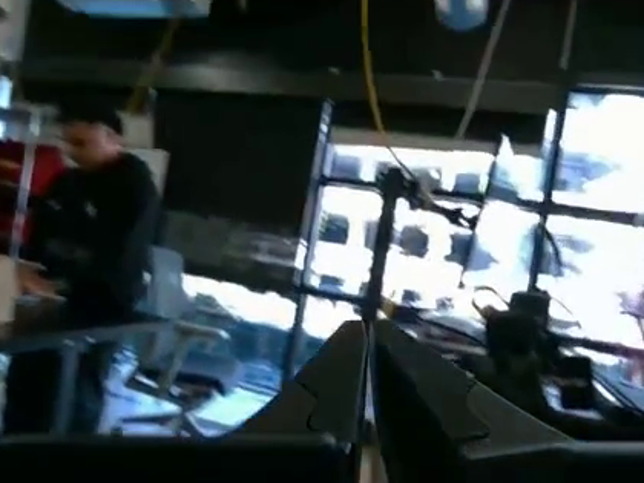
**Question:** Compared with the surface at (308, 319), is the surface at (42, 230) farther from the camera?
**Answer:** No

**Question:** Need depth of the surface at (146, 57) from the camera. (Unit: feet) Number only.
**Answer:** 9.8

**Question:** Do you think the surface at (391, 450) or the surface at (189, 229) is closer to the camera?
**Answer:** surface at (391, 450)

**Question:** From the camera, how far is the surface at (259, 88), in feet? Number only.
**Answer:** 9.1

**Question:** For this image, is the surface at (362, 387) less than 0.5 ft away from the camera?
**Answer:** Yes

